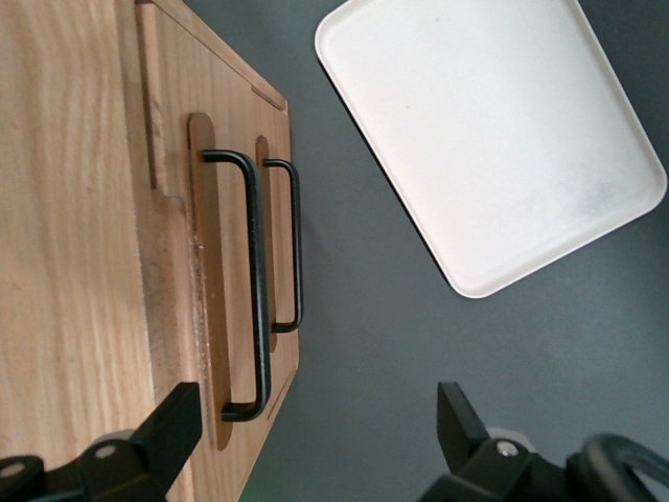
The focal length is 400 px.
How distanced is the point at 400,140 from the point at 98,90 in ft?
1.184

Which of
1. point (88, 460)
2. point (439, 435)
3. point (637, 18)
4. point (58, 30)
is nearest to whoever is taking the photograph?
point (88, 460)

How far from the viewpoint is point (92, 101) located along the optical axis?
17.3 centimetres

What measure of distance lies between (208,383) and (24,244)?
0.391 feet

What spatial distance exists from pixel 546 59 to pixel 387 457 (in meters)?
0.540

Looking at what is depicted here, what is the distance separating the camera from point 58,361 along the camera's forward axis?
196 millimetres

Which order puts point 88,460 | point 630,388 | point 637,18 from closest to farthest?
1. point 88,460
2. point 637,18
3. point 630,388

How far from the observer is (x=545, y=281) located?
490 millimetres

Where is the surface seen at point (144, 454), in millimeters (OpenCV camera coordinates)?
(-52, 54, 106)

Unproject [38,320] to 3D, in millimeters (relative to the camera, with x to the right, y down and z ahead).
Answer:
(-147, 34, 194)

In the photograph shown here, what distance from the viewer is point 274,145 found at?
41.7 cm

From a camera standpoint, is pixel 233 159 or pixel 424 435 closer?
pixel 233 159

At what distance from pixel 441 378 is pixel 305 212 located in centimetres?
27.8

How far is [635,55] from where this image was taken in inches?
17.24

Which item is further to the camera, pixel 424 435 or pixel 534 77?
pixel 424 435

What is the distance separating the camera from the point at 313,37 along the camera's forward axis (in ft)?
1.549

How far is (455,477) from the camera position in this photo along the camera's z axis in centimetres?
8.1

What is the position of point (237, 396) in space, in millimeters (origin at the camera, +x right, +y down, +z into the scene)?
(-72, 102, 281)

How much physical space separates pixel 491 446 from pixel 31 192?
211mm

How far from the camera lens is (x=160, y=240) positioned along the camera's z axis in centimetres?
20.1

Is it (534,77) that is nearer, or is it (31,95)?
(31,95)

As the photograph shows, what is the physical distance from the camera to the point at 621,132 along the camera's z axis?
452mm

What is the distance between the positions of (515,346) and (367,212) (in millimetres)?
253
